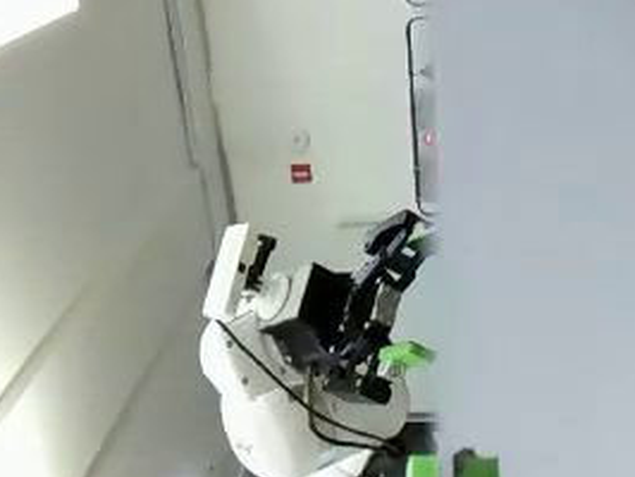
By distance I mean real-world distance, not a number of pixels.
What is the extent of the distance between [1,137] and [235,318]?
227.8 centimetres

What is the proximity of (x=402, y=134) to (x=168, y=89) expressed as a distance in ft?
3.89

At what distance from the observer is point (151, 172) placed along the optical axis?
12.538ft

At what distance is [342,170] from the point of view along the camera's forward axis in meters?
4.47

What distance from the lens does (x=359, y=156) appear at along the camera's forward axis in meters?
4.42

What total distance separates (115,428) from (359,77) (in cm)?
203.2

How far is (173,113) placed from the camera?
4.08m

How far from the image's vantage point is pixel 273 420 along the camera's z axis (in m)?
0.74

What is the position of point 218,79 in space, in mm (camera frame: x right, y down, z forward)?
(-521, -811, 4382)

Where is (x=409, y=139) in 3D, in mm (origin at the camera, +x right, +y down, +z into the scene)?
(458, -500, 4311)

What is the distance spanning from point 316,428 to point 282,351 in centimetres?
7.6

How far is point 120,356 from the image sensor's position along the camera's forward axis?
345.8cm

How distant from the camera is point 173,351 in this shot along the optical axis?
157.74 inches

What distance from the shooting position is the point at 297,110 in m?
4.36

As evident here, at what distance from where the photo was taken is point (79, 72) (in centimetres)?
320.0

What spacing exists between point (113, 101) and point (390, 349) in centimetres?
310.1

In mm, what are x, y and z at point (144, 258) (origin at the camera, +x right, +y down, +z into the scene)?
(-760, 88, 3729)
